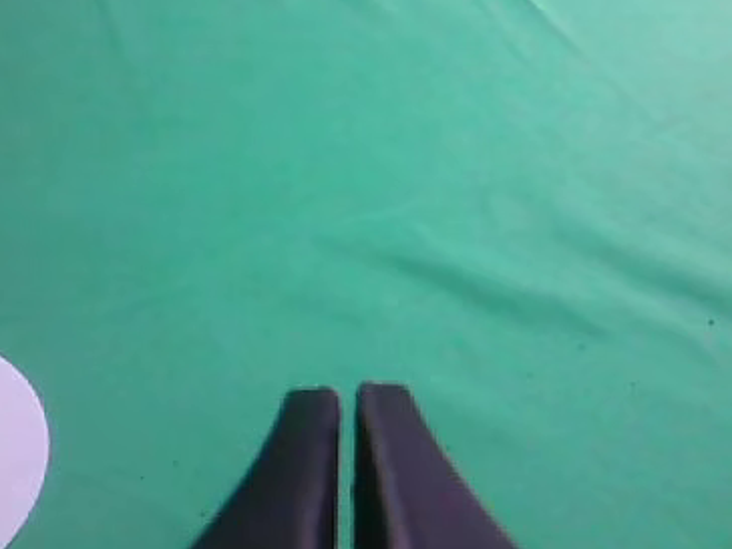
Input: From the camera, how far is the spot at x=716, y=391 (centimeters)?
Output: Roughly 38.1 centimeters from the viewpoint.
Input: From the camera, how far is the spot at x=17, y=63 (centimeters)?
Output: Roughly 53.1 centimeters from the viewpoint.
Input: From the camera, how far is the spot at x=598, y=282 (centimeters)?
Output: Roughly 41.6 centimeters from the viewpoint.
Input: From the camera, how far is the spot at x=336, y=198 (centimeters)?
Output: Roughly 45.5 centimeters from the viewpoint.
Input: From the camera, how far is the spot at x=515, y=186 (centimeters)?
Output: Roughly 45.6 centimeters from the viewpoint.
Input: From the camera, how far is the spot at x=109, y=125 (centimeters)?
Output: Roughly 49.4 centimeters from the viewpoint.
